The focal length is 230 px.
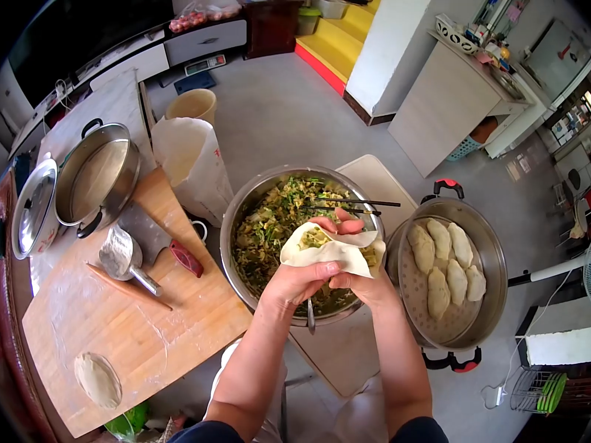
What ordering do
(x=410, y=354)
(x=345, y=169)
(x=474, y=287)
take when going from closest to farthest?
(x=410, y=354) → (x=474, y=287) → (x=345, y=169)

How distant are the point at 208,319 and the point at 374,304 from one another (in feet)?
1.09

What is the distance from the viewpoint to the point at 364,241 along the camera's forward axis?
29.0 centimetres

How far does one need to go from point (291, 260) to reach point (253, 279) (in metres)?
0.19

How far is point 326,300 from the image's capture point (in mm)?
475

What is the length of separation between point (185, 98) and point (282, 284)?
3.696 ft

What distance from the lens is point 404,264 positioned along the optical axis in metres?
0.46

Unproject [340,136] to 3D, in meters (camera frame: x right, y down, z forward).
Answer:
(0.259, -0.496, 1.248)

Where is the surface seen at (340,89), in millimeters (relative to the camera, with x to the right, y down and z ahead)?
(292, -908, 1343)

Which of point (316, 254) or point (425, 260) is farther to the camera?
point (425, 260)

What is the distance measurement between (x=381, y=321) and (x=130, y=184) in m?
0.67

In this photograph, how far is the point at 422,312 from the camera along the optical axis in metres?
0.42

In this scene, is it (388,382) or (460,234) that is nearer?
(388,382)

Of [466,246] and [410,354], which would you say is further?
[466,246]

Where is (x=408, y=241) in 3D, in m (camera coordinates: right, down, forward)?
(0.262, 0.046, 0.480)

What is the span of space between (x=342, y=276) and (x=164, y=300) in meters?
0.39

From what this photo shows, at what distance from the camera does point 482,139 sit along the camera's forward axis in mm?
1006

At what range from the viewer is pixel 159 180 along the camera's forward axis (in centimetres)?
53.1

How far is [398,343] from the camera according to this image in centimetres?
29.3

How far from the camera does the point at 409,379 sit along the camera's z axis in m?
0.27

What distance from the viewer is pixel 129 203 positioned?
499 millimetres

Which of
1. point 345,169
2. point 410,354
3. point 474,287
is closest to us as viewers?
point 410,354

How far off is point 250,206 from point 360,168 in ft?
1.15
